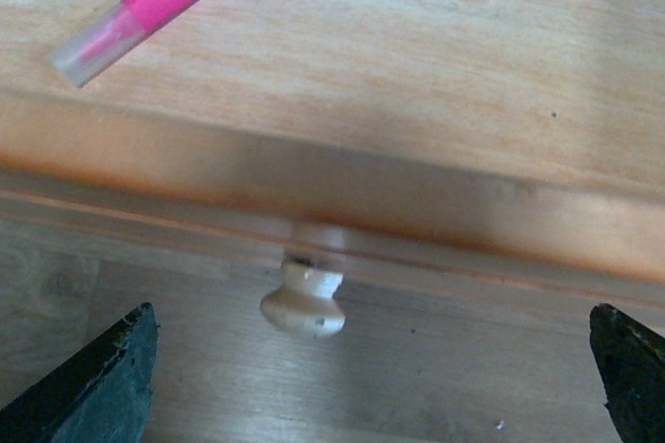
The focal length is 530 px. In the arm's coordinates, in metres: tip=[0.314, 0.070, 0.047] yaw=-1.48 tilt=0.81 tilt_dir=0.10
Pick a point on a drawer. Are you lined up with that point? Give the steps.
Drawer: at (426, 201)
Spot straight below the gripper: (350, 330)
Error right in the picture: about 0.010 m
Error up in the picture: about 0.018 m
Picture right, in the arm's axes = (cos(yaw), sin(yaw)) = (cos(-1.48), sin(-1.48)) = (0.091, -0.996)
Picture up, in the arm's axes = (-sin(yaw), cos(yaw)) = (0.996, 0.091)
Move = error right * picture right + error up * picture up = 0.010 * (0.091, -0.996) + 0.018 * (0.996, 0.091) = (0.019, -0.008) m
New position = tip + move = (0.314, 0.070) + (0.019, -0.008) = (0.333, 0.062) m
Distance to move = sqrt(0.019^2 + (-0.008)^2) = 0.021 m
Lined up (within 0.02 m)? 0.021 >= 0.02, so no
